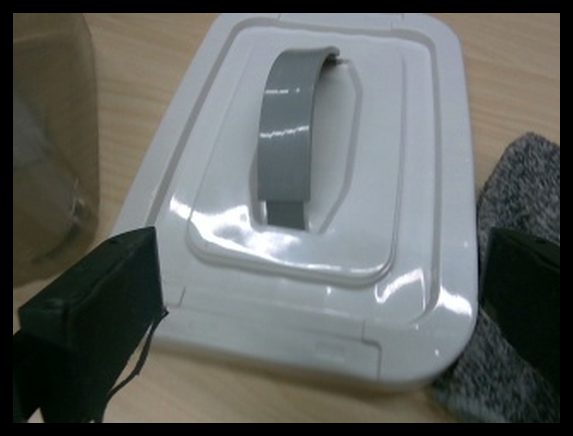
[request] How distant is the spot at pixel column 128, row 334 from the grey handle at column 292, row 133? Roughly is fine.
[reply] 112 mm
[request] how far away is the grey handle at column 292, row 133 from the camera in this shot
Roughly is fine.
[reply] 163 mm
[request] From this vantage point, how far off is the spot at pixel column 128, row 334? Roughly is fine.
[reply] 76 mm
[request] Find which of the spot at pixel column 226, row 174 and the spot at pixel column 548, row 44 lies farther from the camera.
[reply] the spot at pixel column 548, row 44
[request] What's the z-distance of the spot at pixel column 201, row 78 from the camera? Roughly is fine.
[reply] 231 mm
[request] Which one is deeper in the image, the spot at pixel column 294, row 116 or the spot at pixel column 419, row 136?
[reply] the spot at pixel column 419, row 136
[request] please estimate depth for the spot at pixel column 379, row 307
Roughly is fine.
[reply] 158 mm
